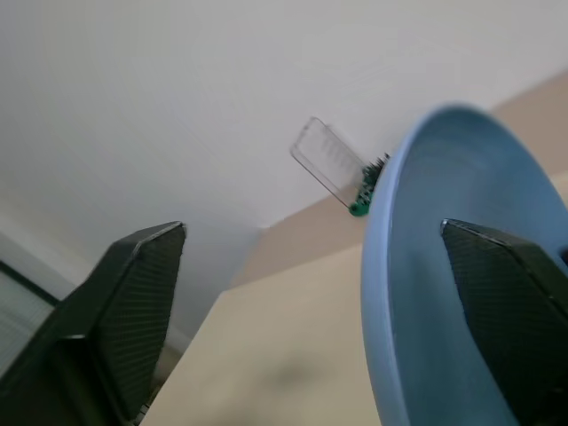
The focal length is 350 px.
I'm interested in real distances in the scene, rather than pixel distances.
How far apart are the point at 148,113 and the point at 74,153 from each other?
0.31 metres

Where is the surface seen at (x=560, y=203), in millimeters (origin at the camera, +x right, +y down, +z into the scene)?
(138, -5, 167)

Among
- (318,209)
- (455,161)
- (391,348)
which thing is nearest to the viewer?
(391,348)

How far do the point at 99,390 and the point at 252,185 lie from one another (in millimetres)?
748

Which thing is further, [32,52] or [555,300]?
[32,52]

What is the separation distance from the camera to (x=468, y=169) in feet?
0.51

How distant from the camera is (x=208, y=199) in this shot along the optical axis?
2.877 ft

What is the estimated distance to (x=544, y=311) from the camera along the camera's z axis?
0.06 metres

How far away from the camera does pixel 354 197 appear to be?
0.64 m

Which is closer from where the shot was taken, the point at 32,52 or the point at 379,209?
the point at 379,209

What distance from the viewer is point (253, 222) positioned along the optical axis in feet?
2.88

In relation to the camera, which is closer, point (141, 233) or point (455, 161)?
point (141, 233)

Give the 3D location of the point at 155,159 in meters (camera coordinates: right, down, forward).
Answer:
(-0.296, -0.131, 0.845)

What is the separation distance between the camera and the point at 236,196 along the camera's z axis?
2.756 feet

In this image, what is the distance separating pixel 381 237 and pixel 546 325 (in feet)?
0.14

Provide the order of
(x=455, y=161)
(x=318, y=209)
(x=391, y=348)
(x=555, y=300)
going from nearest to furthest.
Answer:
(x=555, y=300), (x=391, y=348), (x=455, y=161), (x=318, y=209)

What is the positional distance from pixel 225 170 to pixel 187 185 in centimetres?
12.5

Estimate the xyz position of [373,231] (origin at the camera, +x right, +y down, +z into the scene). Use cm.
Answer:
(2.7, 0.5, 9.8)

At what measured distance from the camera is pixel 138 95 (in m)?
0.76

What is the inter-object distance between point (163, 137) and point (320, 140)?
373mm

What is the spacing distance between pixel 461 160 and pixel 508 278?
0.10 m

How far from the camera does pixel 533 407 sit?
67mm

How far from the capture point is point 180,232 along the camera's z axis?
3.71 inches
